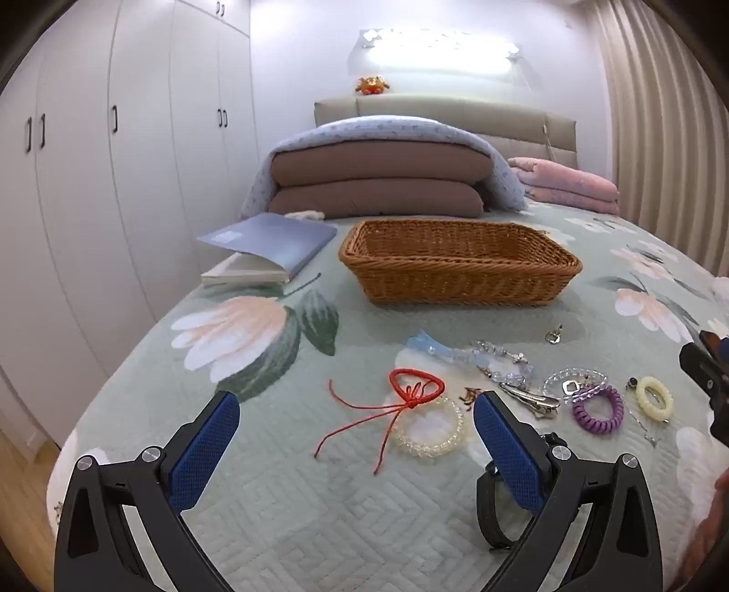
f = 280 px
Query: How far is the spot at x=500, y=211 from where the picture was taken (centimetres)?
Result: roughly 81.6 centimetres
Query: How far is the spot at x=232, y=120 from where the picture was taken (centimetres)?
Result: roughly 139.0 centimetres
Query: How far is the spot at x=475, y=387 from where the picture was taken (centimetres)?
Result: roughly 20.6 centimetres
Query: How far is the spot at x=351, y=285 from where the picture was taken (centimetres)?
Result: roughly 37.2 centimetres
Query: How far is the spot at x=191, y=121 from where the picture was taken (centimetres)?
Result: roughly 102.3 centimetres
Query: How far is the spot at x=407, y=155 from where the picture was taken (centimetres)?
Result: roughly 66.6 centimetres
